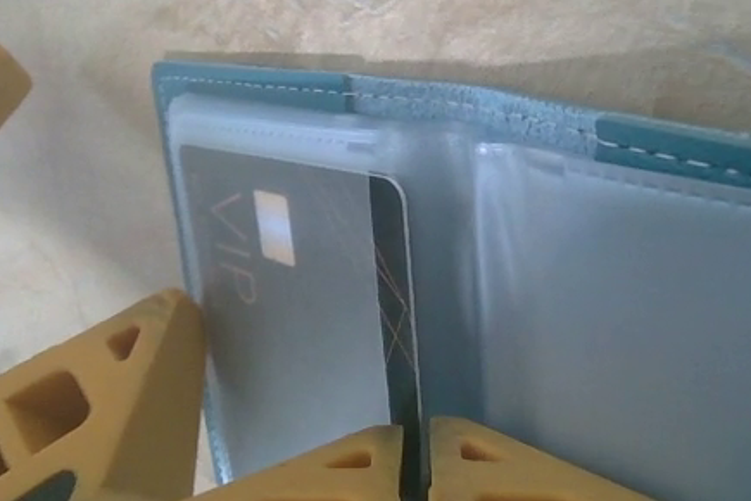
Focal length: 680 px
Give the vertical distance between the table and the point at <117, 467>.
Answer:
4.0 centimeters.
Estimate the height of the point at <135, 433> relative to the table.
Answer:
3.5 centimeters.
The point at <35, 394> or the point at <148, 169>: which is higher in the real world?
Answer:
The point at <35, 394>.
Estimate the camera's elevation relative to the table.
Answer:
6.9 centimeters.
